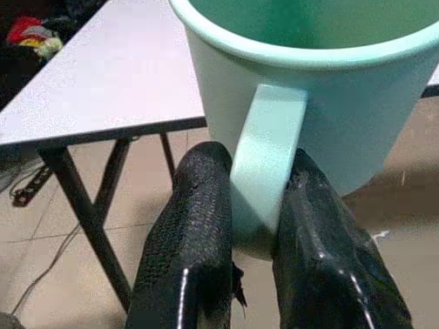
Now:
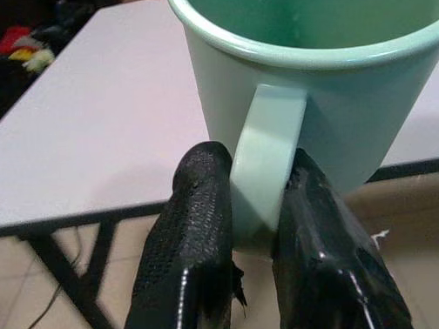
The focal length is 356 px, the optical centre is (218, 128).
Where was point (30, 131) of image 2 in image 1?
[54, 89]
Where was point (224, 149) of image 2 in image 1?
on the gripper
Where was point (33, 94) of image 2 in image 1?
[55, 63]
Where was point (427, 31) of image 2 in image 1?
on the gripper
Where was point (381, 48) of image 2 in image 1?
on the gripper
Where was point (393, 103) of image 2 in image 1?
on the gripper
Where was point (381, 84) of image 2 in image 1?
on the gripper
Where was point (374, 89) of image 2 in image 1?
on the gripper
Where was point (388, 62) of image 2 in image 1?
on the gripper
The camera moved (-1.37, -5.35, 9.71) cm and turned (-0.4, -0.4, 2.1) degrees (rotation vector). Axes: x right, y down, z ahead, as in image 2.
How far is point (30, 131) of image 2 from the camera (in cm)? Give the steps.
In image 1: (54, 89)
Lens distortion: small
Without the rotation = (54, 89) rotated by (0.4, 0.4, -2.1) degrees = (56, 93)
Parallax in y = 93 − 131 = -38 px
Pixels from centre = 93 − 128 = -35 px
Depth = (focal length × move down − pixels from centre × move ahead) / parallax = (356 × (-5.35) − (-35) × 9.71) / (-38) = (-1904.6 − (-339.85)) / (-38) = -1564.75 / (-38) = 41.2 cm
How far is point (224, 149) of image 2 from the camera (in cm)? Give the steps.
In image 1: it moves with the camera, so can't triangulate
Depth ≈ 8.6 cm
